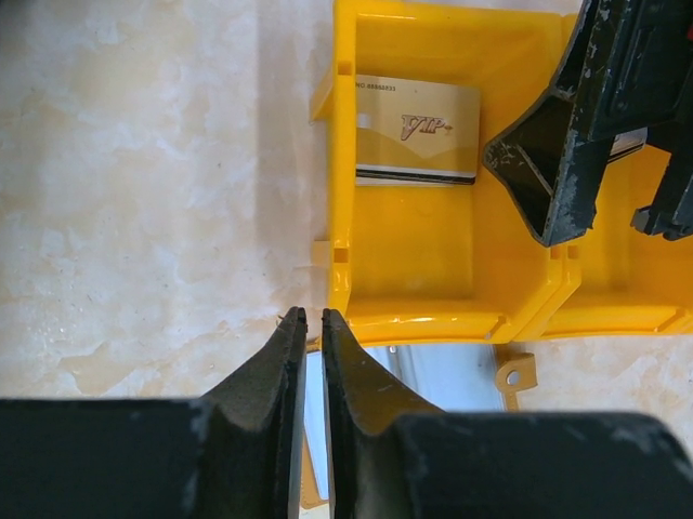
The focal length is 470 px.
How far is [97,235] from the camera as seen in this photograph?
269mm

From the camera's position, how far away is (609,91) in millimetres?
160

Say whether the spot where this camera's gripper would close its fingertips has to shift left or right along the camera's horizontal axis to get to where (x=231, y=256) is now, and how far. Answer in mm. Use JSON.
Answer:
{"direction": "left", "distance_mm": 61}

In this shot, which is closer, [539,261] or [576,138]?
[576,138]

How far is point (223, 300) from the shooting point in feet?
0.938

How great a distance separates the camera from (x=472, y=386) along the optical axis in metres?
0.319

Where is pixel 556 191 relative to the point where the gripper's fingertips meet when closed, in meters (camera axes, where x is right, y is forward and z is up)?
(0.093, 0.041, 0.046)

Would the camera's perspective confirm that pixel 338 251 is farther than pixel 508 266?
No

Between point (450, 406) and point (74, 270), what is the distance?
10.23 inches

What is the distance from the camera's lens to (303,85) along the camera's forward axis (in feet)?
0.966

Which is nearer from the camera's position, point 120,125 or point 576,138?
point 576,138

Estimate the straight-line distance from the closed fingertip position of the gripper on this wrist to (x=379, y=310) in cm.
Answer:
13.0

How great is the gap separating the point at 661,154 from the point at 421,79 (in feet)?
0.527

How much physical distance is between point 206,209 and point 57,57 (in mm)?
123

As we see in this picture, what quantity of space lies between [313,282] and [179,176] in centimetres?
10.6

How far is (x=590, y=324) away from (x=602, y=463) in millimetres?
293

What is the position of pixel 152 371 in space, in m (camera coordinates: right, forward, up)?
(-0.119, 0.277, -0.068)

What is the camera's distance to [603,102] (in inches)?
6.39

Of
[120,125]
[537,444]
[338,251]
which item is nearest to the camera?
[537,444]

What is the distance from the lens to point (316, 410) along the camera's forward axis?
0.968 ft

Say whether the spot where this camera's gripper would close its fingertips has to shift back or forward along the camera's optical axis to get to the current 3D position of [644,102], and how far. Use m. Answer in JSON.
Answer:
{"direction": "forward", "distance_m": 0.021}

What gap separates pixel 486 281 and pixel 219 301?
168 mm

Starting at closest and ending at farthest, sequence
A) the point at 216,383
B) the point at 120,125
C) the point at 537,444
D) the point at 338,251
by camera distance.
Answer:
the point at 537,444 < the point at 216,383 < the point at 338,251 < the point at 120,125

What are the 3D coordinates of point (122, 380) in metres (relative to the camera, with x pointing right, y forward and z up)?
(-0.136, 0.273, -0.073)

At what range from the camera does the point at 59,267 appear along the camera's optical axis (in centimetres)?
26.4

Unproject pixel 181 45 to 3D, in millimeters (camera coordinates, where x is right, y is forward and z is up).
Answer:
(-101, 278, 131)

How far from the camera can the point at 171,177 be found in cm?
27.8
